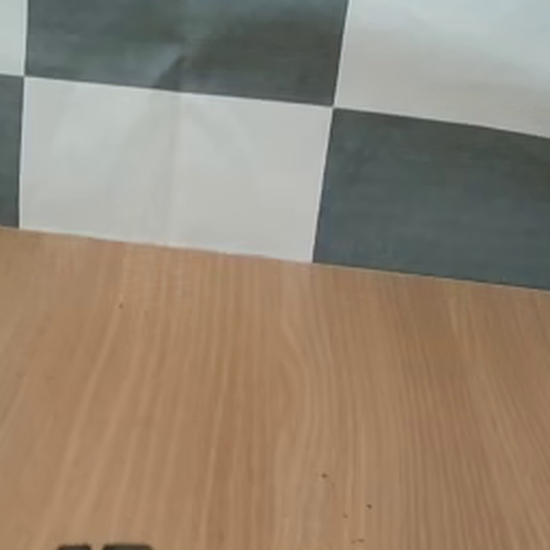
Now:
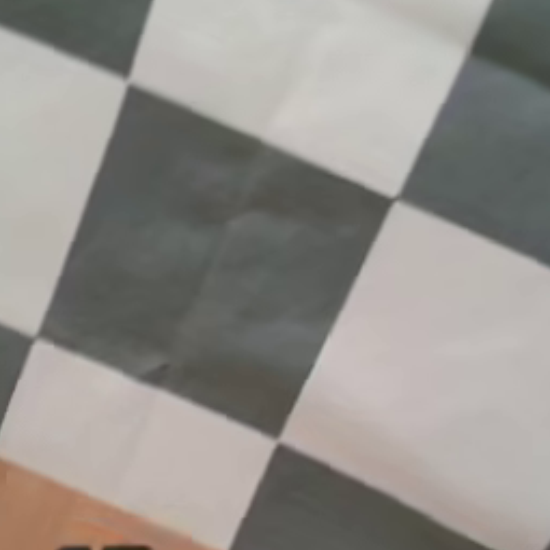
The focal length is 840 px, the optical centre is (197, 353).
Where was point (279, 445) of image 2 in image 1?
[335, 111]
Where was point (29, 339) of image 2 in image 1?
[19, 80]
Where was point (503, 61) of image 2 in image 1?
out of view
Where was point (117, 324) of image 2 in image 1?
[111, 27]
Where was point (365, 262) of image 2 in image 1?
out of view
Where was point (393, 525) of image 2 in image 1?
[494, 162]
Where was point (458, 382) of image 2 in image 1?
out of view
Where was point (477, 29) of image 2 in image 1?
out of view
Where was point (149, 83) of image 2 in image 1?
out of view
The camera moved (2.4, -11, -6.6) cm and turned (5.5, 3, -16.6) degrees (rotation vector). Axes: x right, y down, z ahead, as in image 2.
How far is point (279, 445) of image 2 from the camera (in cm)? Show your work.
In image 1: (335, 111)
Lens distortion: small
Corrected for the turn = (335, 111) rotated by (-5.5, -3, 16.6) degrees = (338, 238)
Shift in y = 238 − 445 = -207 px
Pixels from centre = 238 − 353 = -115 px
Depth = (focal length × move down − pixels from centre × move ahead) / shift = (840 × (-11) − (-115) × (-6.6)) / (-207) = (-9240 − 759) / (-207) = -9999 / (-207) = 48.3 cm
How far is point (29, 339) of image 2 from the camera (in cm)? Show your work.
In image 1: (19, 80)
Lens distortion: small
Corrected for the turn = (19, 80) rotated by (-5.5, -3, 16.6) degrees = (52, 119)
Shift in y = 119 − 339 = -220 px
Pixels from centre = 119 − 353 = -234 px
Depth = (focal length × move down − pixels from centre × move ahead) / shift = (840 × (-11) − (-234) × (-6.6)) / (-220) = (-9240 − 1544.4) / (-220) = -10784.4 / (-220) = 49.0 cm
